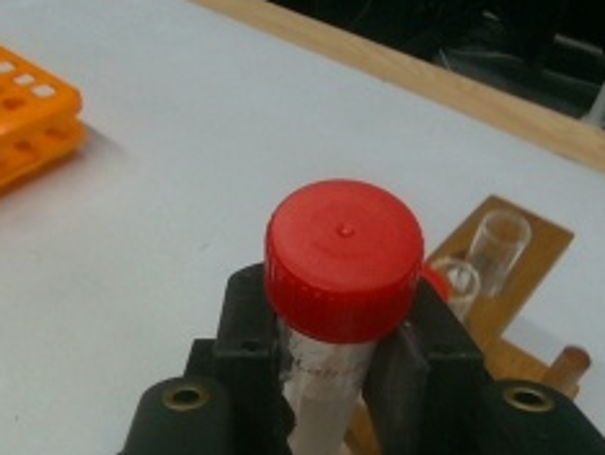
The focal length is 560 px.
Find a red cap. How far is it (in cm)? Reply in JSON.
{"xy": [342, 236], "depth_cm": 7.8}
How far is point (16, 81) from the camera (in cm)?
35.2
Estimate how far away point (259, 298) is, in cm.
9.0
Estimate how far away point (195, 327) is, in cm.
28.2
